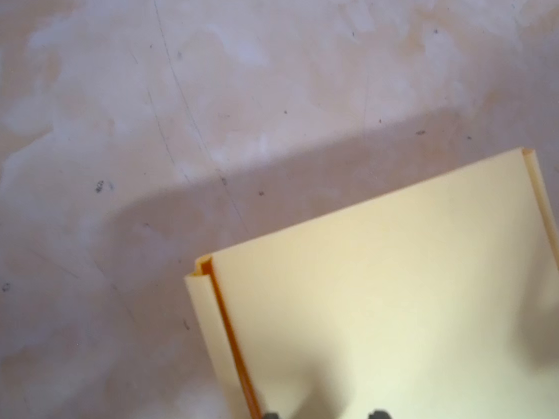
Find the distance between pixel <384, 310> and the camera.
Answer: 4.3 inches
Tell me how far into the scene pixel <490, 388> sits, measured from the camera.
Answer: 4.5 inches
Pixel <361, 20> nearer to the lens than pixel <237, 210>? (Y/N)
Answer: N
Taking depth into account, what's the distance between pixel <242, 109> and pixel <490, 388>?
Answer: 5.7 inches
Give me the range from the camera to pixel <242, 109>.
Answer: 6.0 inches
